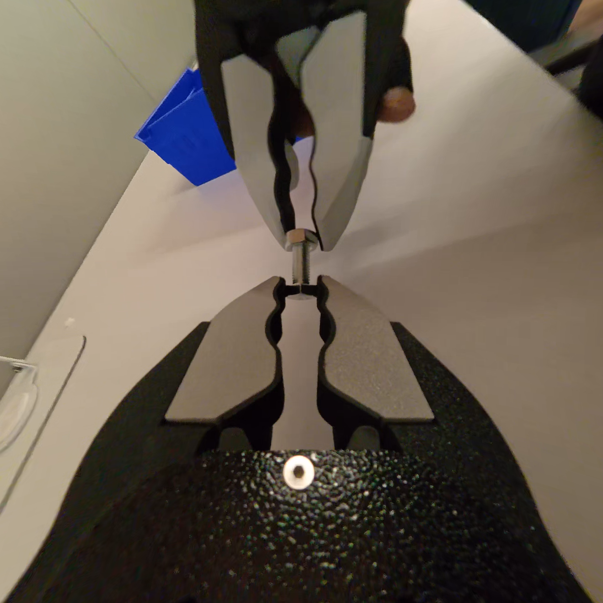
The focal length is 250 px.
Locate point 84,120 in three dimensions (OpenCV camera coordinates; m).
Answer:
(-0.536, -0.447, 0.624)

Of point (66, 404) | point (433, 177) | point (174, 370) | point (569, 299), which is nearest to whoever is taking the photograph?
point (174, 370)

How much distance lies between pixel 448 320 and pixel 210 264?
25.4 centimetres

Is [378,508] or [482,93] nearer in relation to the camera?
[378,508]

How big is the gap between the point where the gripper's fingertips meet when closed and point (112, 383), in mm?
268

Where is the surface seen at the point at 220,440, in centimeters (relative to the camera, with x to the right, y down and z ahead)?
(-1.9, 3.3, 6.1)

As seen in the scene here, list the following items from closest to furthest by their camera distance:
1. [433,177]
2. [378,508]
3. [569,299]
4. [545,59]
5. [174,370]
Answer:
[378,508] < [174,370] < [569,299] < [433,177] < [545,59]

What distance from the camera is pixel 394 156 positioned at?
0.781ft

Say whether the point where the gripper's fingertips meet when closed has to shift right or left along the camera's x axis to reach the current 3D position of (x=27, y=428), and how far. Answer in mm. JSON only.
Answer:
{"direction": "left", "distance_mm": 344}

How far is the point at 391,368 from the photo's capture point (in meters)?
0.078

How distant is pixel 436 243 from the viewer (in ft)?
0.575

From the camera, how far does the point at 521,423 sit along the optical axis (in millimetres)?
113

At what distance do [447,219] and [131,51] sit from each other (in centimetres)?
115.5

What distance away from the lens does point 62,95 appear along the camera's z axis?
59.2 cm

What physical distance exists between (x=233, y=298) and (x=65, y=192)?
590mm

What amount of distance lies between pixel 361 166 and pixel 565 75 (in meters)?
0.303

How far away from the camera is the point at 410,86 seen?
0.111 meters

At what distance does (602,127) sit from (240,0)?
0.732 ft

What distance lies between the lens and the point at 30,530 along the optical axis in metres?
0.231

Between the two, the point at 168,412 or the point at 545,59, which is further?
the point at 545,59

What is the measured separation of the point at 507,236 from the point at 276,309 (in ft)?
0.501

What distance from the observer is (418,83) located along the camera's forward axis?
0.908 feet

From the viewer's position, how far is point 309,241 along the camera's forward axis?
0.135 meters

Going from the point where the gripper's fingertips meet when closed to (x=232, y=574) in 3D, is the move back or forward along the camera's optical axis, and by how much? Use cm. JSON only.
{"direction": "back", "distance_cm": 10.6}

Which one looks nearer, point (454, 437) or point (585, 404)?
point (454, 437)

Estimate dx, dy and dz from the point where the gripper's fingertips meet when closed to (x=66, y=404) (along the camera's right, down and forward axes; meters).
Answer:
(-0.282, 0.134, 0.160)

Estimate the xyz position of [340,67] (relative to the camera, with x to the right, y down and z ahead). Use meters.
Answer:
(0.016, -0.093, 0.101)
